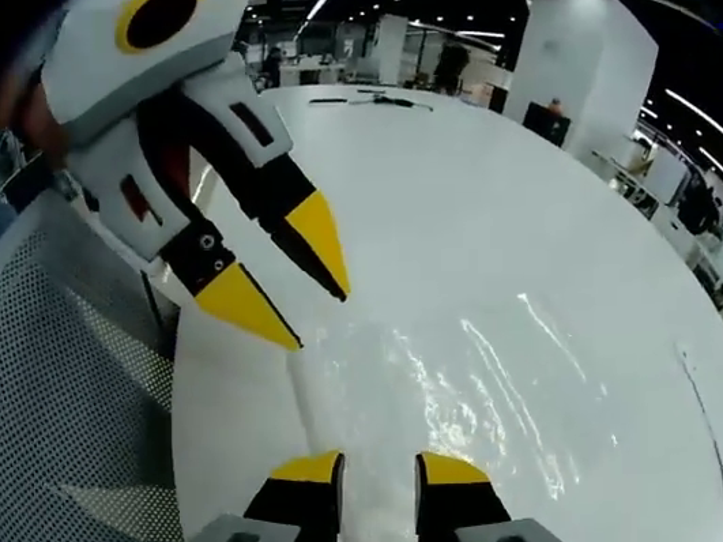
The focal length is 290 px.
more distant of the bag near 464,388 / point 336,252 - The bag near 464,388
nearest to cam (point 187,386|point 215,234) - Point 215,234
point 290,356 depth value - 7.3 in
